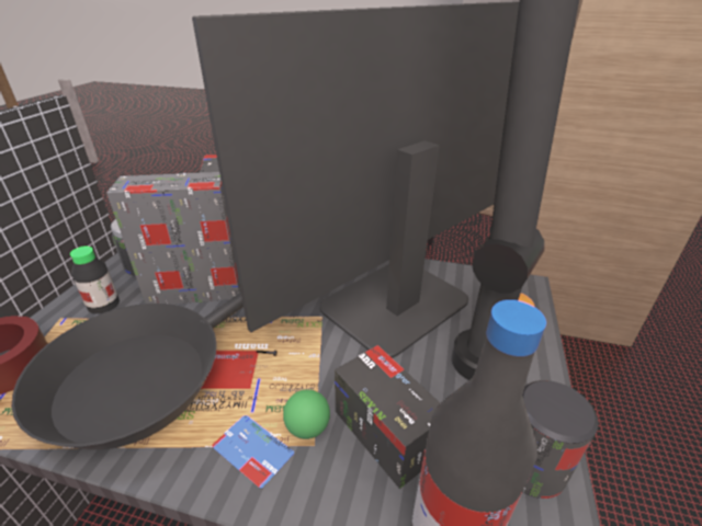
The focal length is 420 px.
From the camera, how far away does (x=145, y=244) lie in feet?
2.121

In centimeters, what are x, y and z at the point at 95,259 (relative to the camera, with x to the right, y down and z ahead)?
(-40.6, -0.6, 66.7)

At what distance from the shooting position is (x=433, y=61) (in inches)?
20.52

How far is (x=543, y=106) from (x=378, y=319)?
1.287ft

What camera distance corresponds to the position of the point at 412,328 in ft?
2.155

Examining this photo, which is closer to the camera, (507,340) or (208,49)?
(507,340)

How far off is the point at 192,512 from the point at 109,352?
292 mm

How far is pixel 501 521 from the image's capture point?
31.1 centimetres

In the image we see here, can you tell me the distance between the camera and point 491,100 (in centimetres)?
64.5

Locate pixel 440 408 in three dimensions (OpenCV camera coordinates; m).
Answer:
(0.067, 0.109, 0.314)

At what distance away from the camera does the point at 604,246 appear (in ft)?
4.576

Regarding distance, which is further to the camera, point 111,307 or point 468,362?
point 111,307

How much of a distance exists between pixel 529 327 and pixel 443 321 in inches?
17.66

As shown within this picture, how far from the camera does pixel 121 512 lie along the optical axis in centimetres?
108.1

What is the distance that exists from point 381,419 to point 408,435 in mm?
33

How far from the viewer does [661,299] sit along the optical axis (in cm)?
181.8

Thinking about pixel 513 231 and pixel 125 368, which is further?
pixel 125 368
